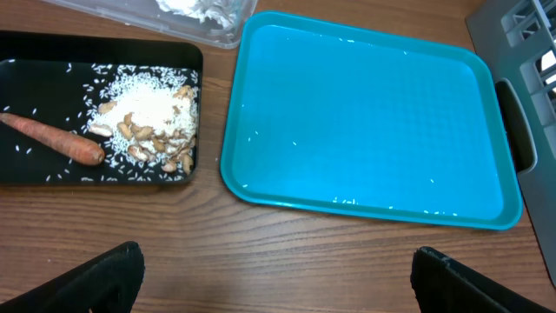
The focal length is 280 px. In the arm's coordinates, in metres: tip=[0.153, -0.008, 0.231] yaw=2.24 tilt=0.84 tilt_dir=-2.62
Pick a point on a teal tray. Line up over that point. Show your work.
Teal tray: at (366, 138)
Going straight down, the gripper lands at: (240, 264)
Error right in the image ≈ 0.165 m
Error up in the image ≈ 0.168 m
Image right, in the arm's axes = (cos(yaw), sin(yaw)) = (cos(2.24), sin(2.24)) = (-0.620, 0.784)
Image up, in the arm's axes = (-sin(yaw), cos(yaw)) = (-0.784, -0.620)
Move = error right × image right + error up × image up = 0.165 × (-0.620, 0.784) + 0.168 × (-0.784, -0.620) = (-0.234, 0.025) m
Target = tip + move = (0.153, -0.008) + (-0.234, 0.025) = (-0.081, 0.017) m
Length of the move = √((-0.234)² + 0.025²) = 0.235 m
Lined up already (within 0.02 m)? 0.235 ≥ 0.02, so no
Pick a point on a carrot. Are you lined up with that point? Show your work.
Carrot: at (74, 146)
Going straight down, the gripper lands at: (240, 264)
Error right in the image ≈ -0.187 m
Error up in the image ≈ 0.116 m
Image right, in the arm's axes = (cos(yaw), sin(yaw)) = (cos(2.24), sin(2.24)) = (-0.620, 0.784)
Image up, in the arm's axes = (-sin(yaw), cos(yaw)) = (-0.784, -0.620)
Move = error right × image right + error up × image up = -0.187 × (-0.620, 0.784) + 0.116 × (-0.784, -0.620) = (0.025, -0.219) m
Target = tip + move = (0.153, -0.008) + (0.025, -0.219) = (0.178, -0.227) m
Length of the move = √(0.025² + (-0.219)²) = 0.220 m
Lined up (within 0.02 m)? 0.220 ≥ 0.02, so no
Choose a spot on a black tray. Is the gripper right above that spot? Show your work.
Black tray: at (37, 87)
Going straight down, the gripper lands at: (240, 264)
Error right in the image ≈ -0.264 m
Error up in the image ≈ 0.203 m
Image right, in the arm's axes = (cos(yaw), sin(yaw)) = (cos(2.24), sin(2.24)) = (-0.620, 0.784)
Image up, in the arm's axes = (-sin(yaw), cos(yaw)) = (-0.784, -0.620)
Move = error right × image right + error up × image up = -0.264 × (-0.620, 0.784) + 0.203 × (-0.784, -0.620) = (0.005, -0.333) m
Target = tip + move = (0.153, -0.008) + (0.005, -0.333) = (0.158, -0.341) m
Length of the move = √(0.005² + (-0.333)²) = 0.333 m
Lined up (within 0.02 m)? 0.333 ≥ 0.02, so no
